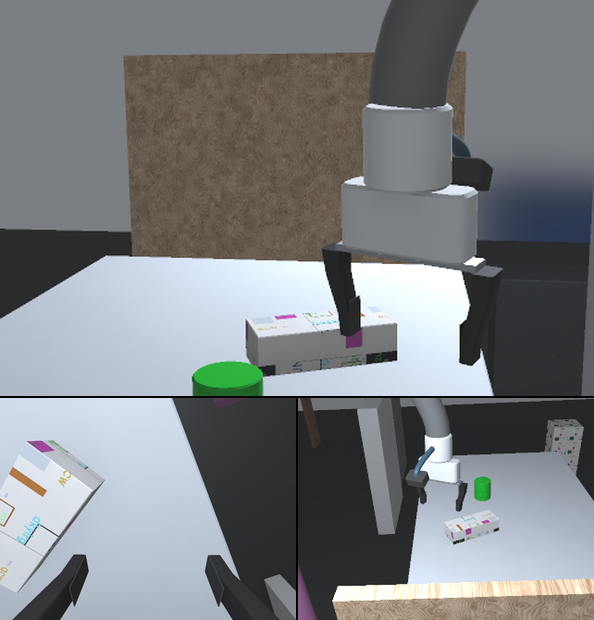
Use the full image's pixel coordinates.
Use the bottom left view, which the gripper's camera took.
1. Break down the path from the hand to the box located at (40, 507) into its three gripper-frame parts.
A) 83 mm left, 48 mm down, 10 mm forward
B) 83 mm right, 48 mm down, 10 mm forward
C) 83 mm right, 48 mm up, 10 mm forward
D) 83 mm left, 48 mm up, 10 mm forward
D
